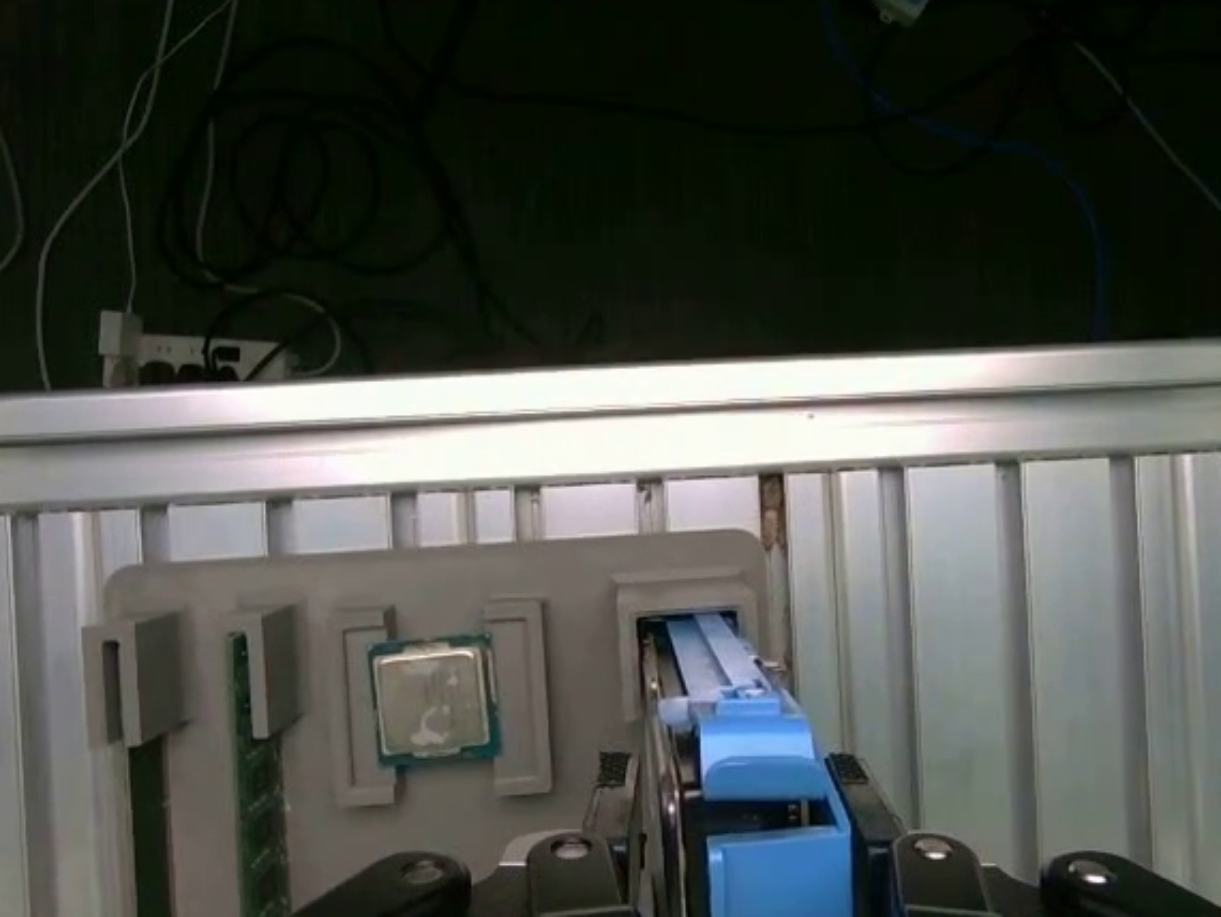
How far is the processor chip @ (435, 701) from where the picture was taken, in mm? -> Roughly 252 millimetres.
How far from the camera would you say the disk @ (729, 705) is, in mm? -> Roughly 142 millimetres.
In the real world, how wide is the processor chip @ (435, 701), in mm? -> Roughly 36 millimetres.
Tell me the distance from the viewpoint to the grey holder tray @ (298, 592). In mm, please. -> Roughly 261 millimetres.
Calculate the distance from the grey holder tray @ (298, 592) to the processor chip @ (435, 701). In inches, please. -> Roughly 2.2 inches.
